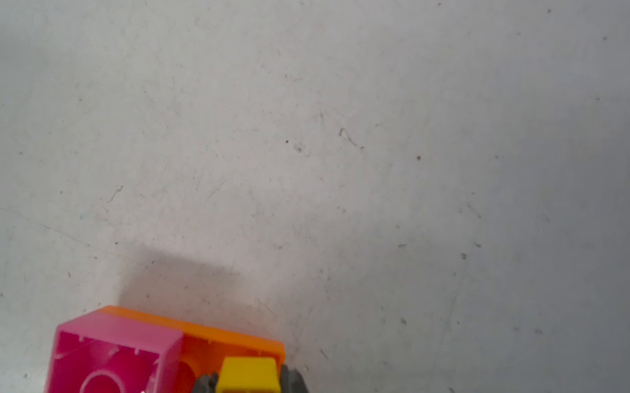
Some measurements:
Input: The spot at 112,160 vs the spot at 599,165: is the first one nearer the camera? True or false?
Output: True
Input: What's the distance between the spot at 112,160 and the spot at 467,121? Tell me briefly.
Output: It's about 0.135 meters.
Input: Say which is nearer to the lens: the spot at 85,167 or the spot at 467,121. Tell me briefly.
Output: The spot at 85,167.
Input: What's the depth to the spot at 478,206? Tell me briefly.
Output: Around 0.140 meters.
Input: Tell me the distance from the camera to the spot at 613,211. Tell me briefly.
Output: Depth: 0.148 meters.
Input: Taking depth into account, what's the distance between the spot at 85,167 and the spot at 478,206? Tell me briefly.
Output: Straight line: 0.147 meters.
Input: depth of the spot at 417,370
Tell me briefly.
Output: 0.131 meters.
